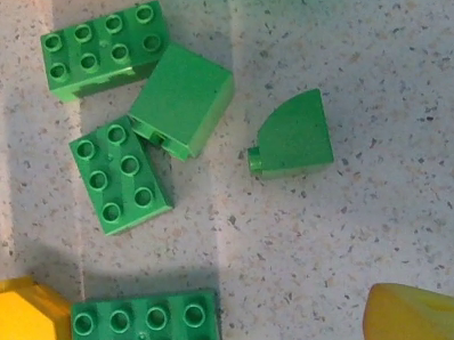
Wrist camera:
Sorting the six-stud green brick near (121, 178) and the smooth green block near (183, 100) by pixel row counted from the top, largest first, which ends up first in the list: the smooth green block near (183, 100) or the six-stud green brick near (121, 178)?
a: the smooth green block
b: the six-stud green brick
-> b
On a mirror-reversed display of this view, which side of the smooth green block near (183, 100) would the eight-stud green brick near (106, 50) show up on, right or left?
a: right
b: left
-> a
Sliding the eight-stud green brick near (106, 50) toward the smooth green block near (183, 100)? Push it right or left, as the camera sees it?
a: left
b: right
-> b
